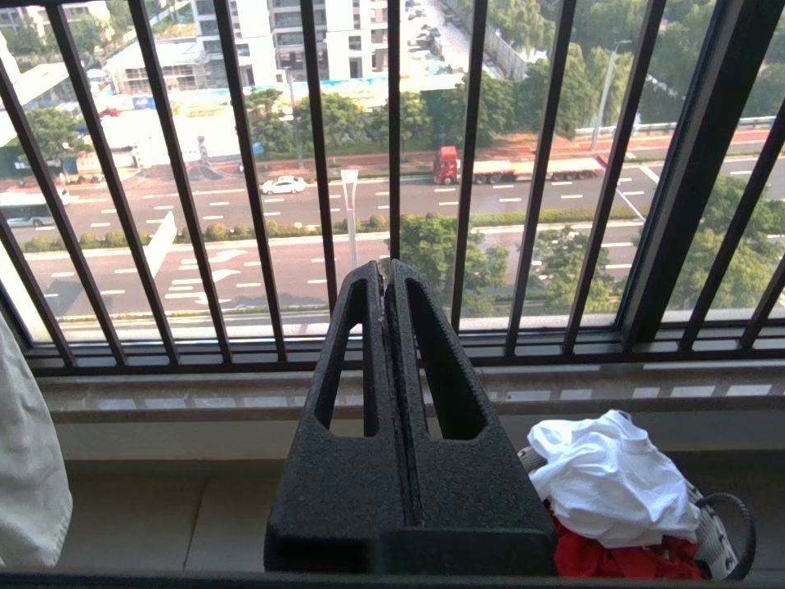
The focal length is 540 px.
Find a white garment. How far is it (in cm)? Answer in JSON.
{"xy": [609, 481], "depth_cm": 80.4}
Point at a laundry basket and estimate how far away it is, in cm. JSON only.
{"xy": [729, 563], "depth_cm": 78.3}
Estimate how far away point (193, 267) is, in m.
1.086
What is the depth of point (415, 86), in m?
0.839
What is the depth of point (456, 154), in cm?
91.0
